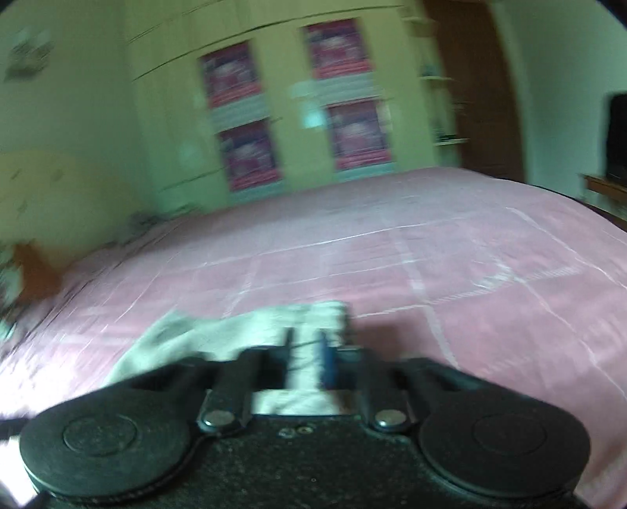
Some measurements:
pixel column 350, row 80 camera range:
171.0 centimetres
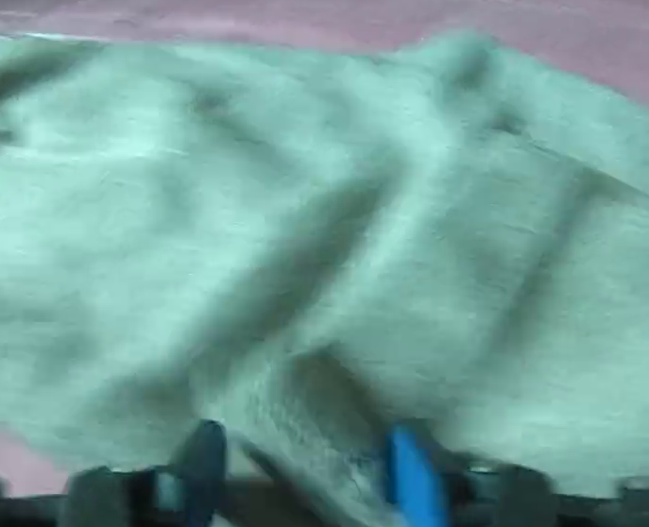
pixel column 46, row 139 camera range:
31.6 centimetres
